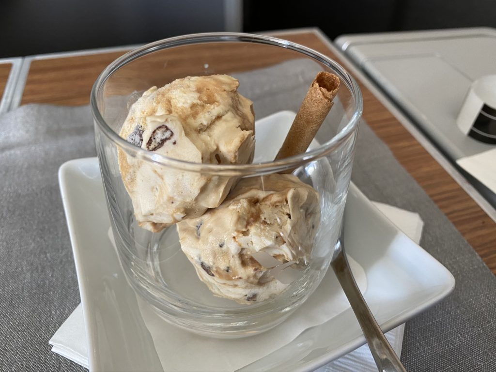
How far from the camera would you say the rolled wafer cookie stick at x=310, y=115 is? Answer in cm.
20.9 centimetres, roughly.
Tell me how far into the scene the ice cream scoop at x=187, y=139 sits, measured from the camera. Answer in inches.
It's 7.2 inches away.
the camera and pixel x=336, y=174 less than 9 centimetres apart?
nope
